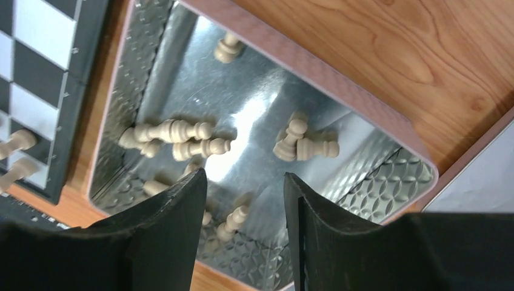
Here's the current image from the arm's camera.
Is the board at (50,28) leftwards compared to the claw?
yep
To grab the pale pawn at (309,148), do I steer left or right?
right
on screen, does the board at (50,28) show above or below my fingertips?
above
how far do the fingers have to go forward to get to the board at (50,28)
7.2 cm
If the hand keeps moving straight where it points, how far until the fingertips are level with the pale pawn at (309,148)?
2.6 cm
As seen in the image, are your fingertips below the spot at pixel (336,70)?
yep
